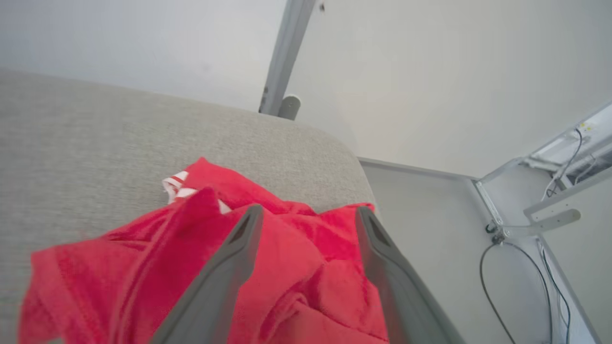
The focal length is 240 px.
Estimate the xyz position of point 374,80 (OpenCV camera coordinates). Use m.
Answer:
(0.170, -0.230, 0.585)

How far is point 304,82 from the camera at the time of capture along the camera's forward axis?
55.3 cm

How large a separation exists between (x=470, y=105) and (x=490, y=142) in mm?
259

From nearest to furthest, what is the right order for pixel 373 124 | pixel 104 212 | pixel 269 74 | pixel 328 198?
pixel 104 212 < pixel 328 198 < pixel 269 74 < pixel 373 124

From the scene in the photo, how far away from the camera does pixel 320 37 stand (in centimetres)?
47.8

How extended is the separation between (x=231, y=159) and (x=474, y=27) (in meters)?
0.605

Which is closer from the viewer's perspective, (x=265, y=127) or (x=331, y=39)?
(x=265, y=127)

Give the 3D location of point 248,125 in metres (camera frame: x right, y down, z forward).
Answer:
(-0.078, -0.063, 0.323)

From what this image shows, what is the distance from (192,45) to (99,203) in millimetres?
288

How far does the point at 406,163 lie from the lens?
88.1 centimetres

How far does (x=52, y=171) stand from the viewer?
18.7 cm

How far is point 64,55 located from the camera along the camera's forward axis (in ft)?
1.084

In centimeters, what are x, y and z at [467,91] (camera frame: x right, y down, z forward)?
(45.5, -22.8, 65.3)

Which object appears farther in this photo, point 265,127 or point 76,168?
point 265,127

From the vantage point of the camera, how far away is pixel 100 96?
0.258 m

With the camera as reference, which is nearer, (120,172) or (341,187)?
(120,172)

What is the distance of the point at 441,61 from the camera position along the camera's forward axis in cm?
57.3

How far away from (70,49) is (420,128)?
82.5 centimetres

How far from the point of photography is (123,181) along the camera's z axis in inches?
8.11

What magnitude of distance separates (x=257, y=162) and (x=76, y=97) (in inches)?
8.11

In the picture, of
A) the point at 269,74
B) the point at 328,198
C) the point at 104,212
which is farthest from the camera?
the point at 269,74

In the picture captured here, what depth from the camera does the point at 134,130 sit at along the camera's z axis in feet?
0.804

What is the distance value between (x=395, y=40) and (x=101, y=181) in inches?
22.45
